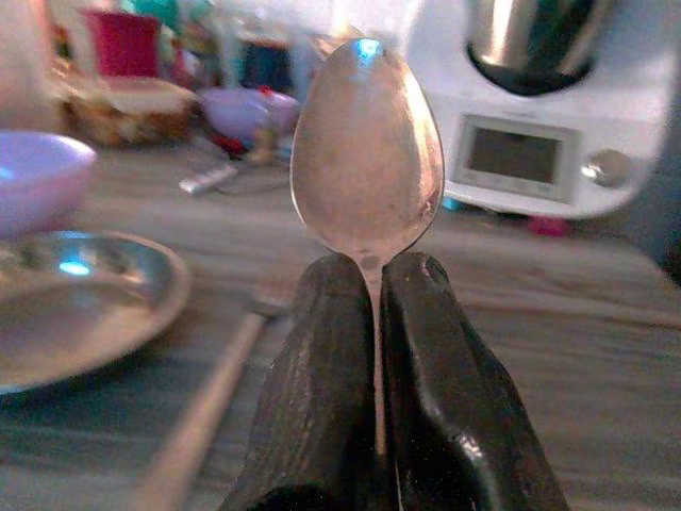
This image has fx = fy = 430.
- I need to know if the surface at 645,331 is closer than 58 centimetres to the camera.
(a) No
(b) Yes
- (b) Yes
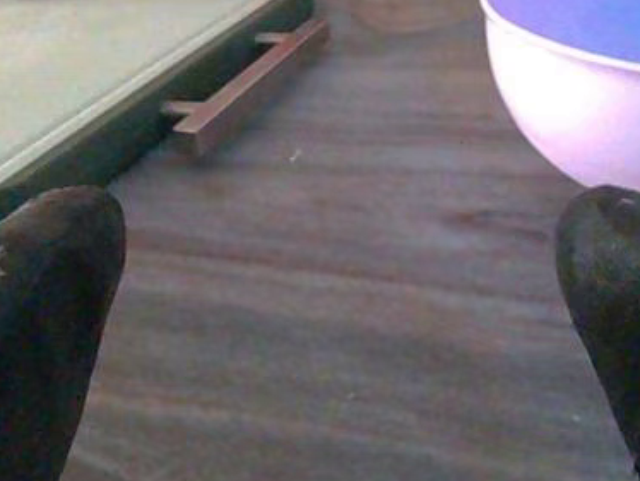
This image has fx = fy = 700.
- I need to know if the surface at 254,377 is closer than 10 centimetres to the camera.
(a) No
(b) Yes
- (a) No
